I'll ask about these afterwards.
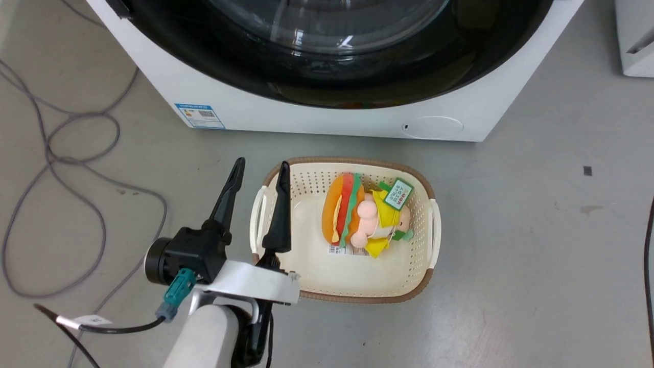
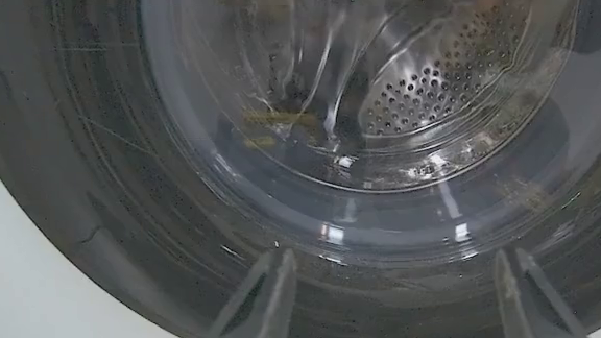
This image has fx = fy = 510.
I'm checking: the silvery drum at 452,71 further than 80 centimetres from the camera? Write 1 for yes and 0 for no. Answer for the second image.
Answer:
0
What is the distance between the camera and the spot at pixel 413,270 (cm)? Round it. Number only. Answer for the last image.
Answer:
37
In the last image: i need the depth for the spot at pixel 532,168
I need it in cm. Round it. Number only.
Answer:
37
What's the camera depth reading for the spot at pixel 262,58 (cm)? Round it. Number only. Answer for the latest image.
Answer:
36
